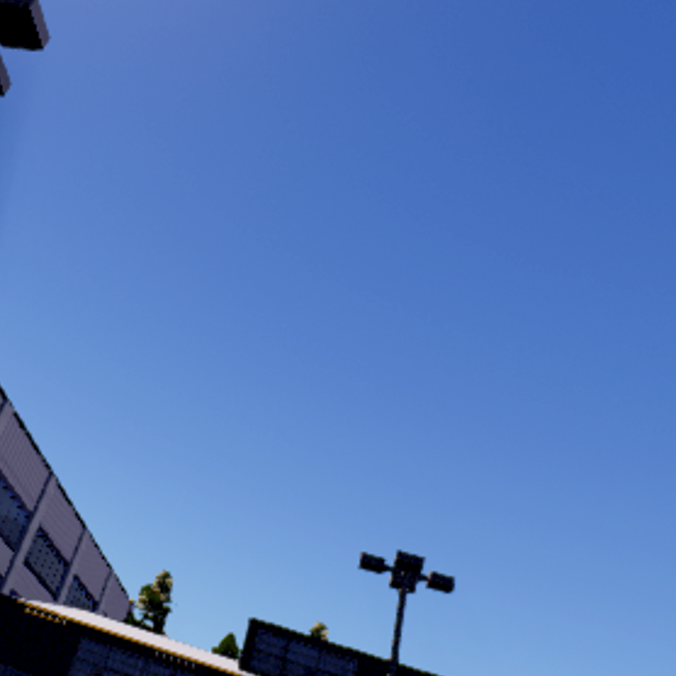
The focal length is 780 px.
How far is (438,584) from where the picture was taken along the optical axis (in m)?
22.5

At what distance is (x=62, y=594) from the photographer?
44733 mm

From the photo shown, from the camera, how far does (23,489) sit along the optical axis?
37.1 metres

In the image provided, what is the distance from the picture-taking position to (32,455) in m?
37.4

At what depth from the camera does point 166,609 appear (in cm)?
5785

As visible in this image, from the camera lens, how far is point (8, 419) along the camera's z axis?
3353cm
